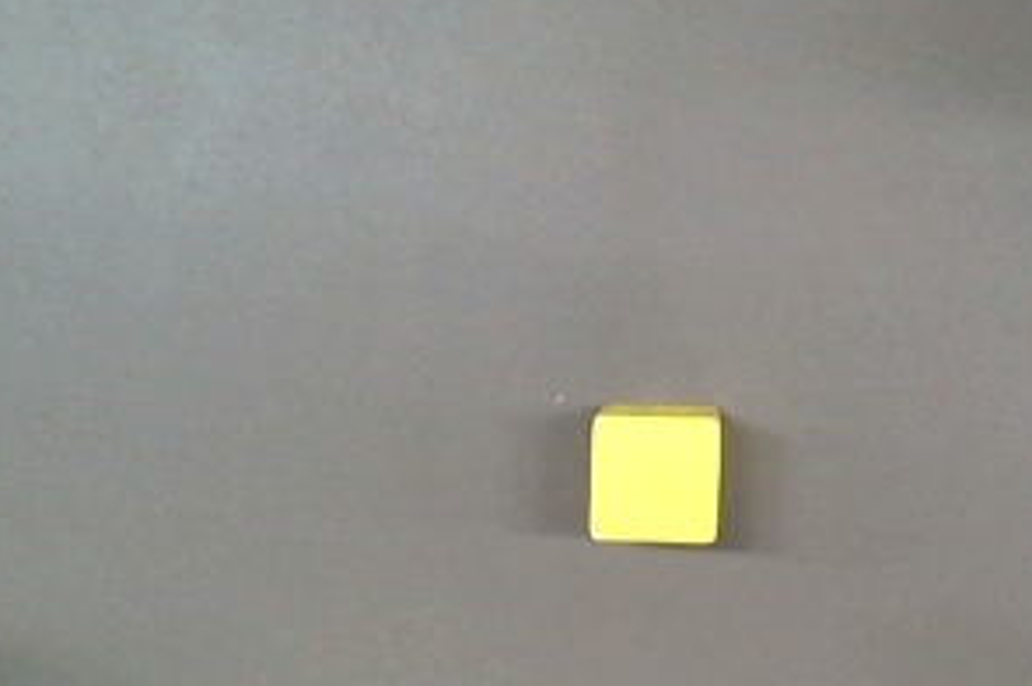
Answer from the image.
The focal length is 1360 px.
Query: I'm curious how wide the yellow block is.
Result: Approximately 4.9cm.
